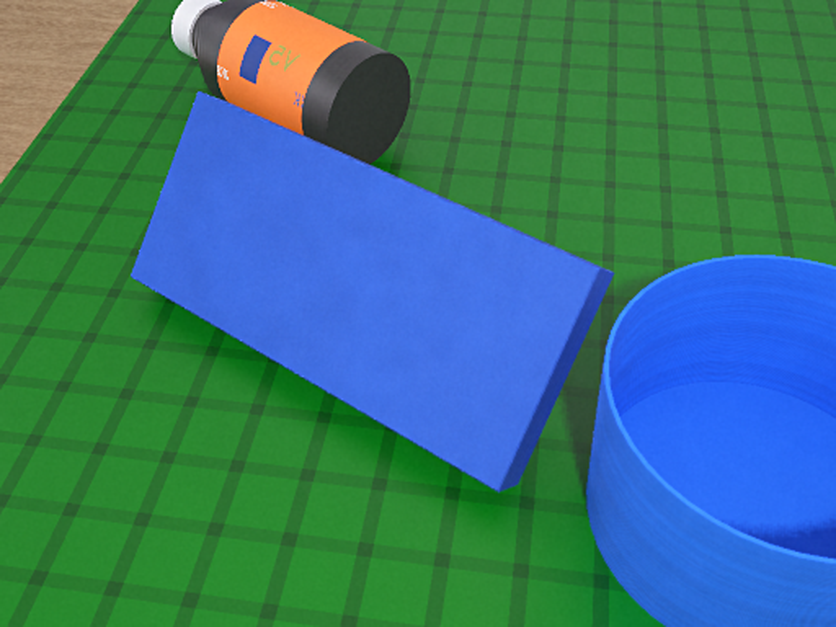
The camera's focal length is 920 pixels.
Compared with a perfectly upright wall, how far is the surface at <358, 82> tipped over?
Around 0°.
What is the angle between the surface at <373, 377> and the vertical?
Around 42°.
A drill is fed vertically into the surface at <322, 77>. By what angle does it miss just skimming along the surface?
Around 52°.
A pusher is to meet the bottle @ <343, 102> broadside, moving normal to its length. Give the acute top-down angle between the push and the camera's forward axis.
Around 41°.
